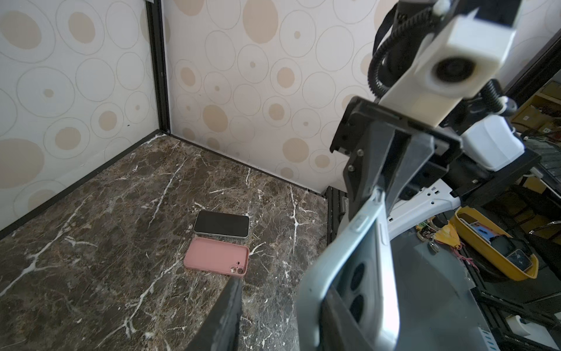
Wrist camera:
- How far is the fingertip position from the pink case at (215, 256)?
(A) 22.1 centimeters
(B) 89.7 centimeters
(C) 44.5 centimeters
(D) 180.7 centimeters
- (C)
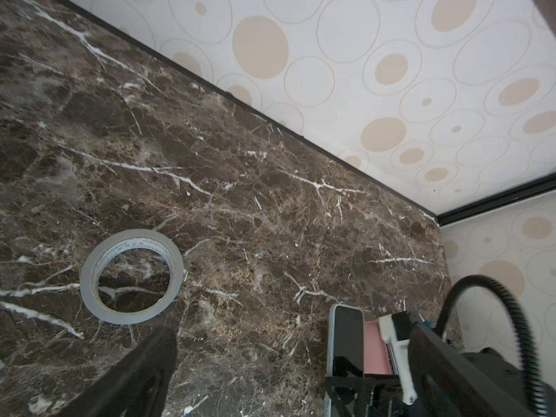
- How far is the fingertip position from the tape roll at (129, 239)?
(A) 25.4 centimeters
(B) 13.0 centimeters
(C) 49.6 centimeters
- (A)
